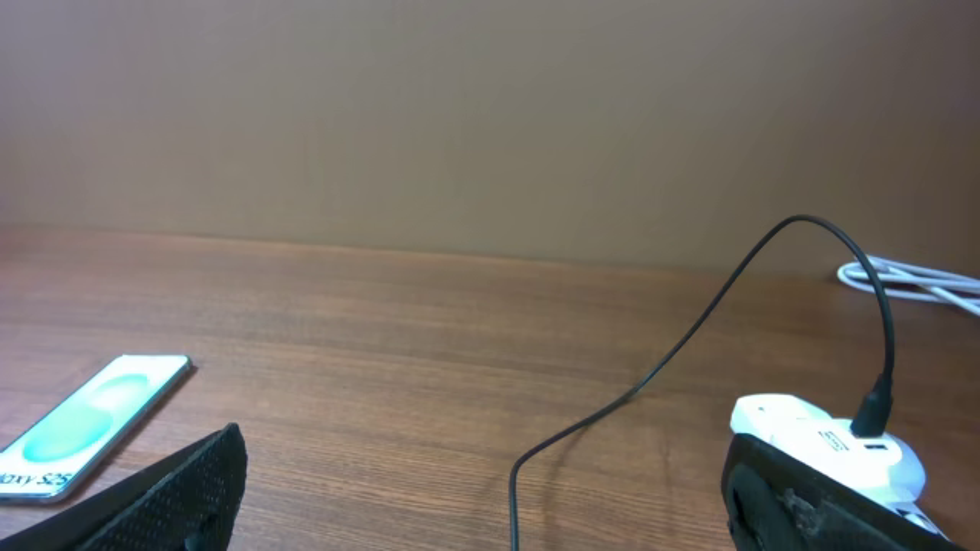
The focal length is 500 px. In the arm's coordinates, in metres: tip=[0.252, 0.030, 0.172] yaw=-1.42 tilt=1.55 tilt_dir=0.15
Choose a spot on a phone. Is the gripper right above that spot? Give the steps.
Phone: pixel (49, 459)
Where the gripper would land: below the image
Gap right in the image ≈ -0.281 m
Gap up in the image ≈ 0.164 m
Image right, in the arm's axes = (cos(yaw), sin(yaw)) = (cos(-1.42), sin(-1.42)) = (0.150, -0.989)
Image up, in the arm's axes = (-sin(yaw), cos(yaw)) = (0.989, 0.150)
Move = gap right × image right + gap up × image up = -0.281 × (0.150, -0.989) + 0.164 × (0.989, 0.150) = (0.120, 0.303) m
New position = tip + move = (0.252, 0.030) + (0.120, 0.303) = (0.372, 0.333) m
Length of the move = √(0.120² + 0.303²) = 0.326 m
Lined up (within 0.02 m)? 0.326 ≥ 0.02, so no
